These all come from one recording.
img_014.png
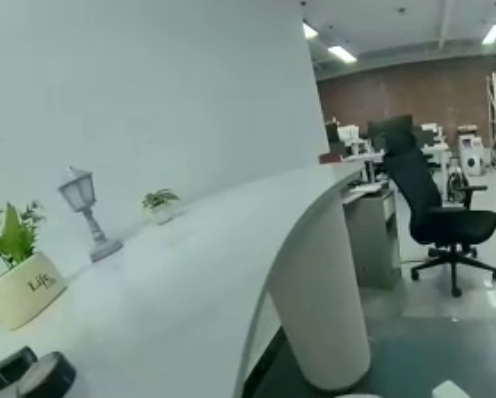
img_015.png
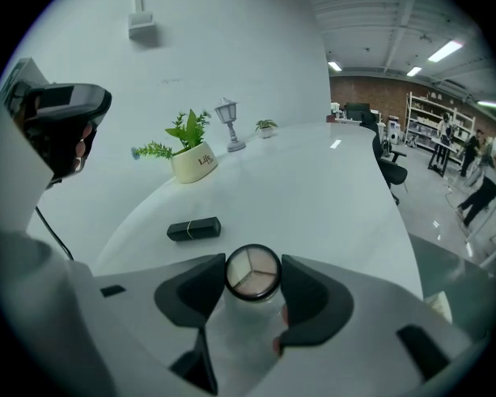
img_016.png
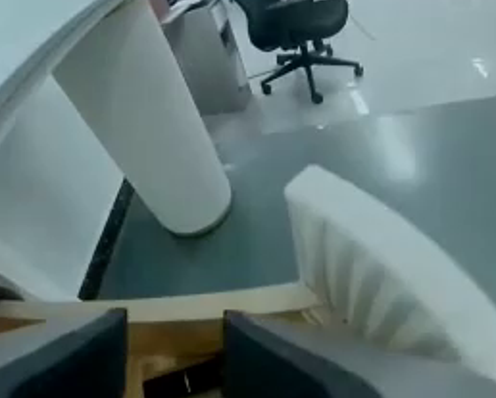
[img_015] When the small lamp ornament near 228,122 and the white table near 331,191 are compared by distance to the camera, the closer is the white table.
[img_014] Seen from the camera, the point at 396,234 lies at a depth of 1.8 m.
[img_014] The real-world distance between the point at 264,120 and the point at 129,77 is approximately 0.7 m.
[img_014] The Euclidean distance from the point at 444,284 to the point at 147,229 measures 1.8 m.
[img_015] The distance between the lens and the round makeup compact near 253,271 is 0.1 m.
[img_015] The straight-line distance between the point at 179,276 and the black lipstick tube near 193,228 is 0.1 m.
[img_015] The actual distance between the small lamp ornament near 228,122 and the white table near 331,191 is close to 0.4 m.
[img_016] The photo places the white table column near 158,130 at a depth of 0.6 m.
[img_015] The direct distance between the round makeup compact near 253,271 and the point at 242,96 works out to 0.7 m.
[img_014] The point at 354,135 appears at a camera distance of 4.3 m.
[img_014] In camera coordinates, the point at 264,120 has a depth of 1.4 m.
